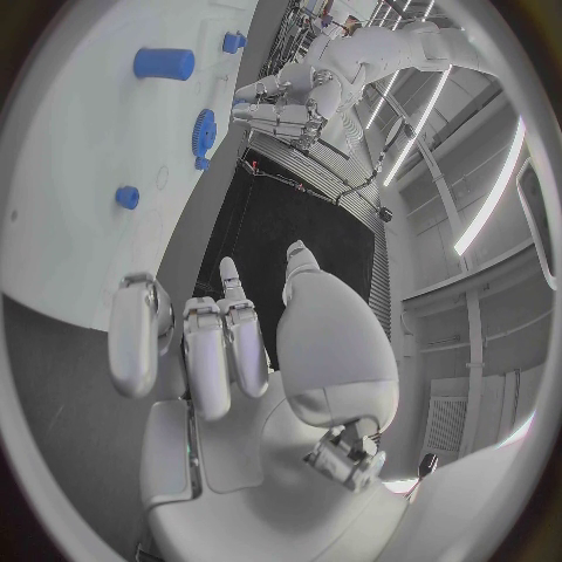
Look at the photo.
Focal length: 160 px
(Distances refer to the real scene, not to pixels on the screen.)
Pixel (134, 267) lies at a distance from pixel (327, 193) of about 132cm.
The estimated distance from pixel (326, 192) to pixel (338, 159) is 94cm.
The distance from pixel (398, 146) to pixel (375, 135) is 51cm.
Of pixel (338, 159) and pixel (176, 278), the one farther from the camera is pixel (338, 159).
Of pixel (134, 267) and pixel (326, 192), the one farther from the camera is pixel (326, 192).
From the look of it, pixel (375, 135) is 226cm from the camera.
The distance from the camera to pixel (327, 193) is 118cm.
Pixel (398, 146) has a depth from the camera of 203cm.
